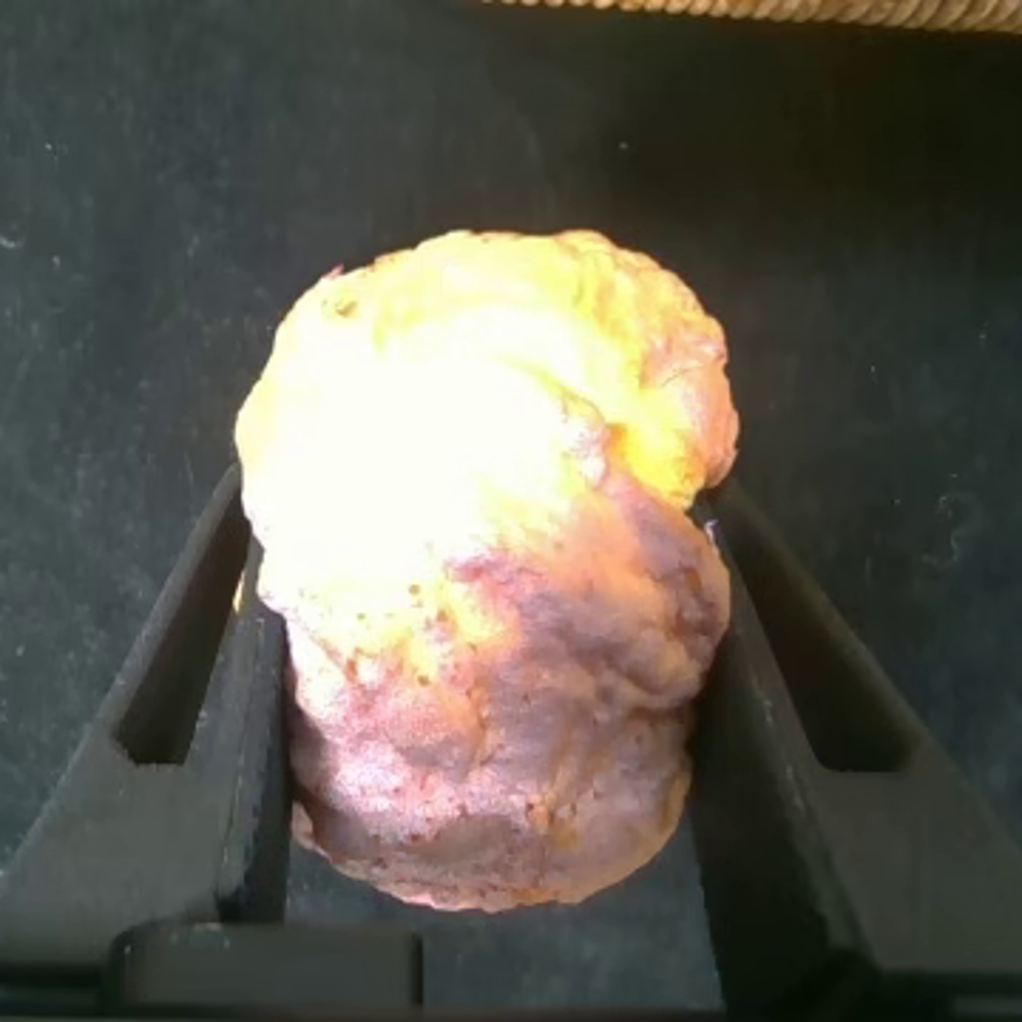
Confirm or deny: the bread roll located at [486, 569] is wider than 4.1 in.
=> no
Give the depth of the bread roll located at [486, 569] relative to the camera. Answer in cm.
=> The camera is 8.1 cm from the bread roll located at [486, 569].
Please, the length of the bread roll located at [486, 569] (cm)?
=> 7.0 cm.
